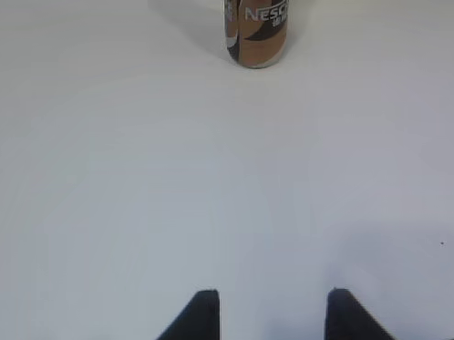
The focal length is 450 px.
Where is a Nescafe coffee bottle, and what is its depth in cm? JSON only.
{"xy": [255, 22], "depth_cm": 40.4}
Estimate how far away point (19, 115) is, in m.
0.407
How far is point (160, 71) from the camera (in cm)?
44.2
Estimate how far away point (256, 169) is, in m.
0.393
